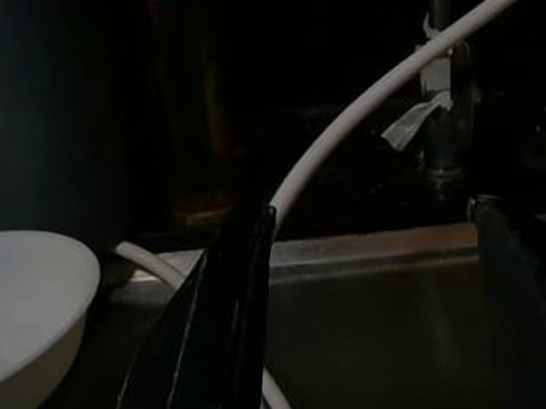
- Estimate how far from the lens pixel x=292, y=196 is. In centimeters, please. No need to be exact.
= 37
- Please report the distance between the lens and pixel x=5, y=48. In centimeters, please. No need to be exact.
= 41
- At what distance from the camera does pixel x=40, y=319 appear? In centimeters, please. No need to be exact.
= 38
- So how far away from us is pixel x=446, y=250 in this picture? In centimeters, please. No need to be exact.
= 50
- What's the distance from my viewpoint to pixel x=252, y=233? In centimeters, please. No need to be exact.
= 9
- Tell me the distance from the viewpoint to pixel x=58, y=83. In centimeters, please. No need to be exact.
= 44
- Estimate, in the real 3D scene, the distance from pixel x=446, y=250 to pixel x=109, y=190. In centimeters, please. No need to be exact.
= 25
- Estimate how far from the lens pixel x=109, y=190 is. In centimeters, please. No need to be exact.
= 49
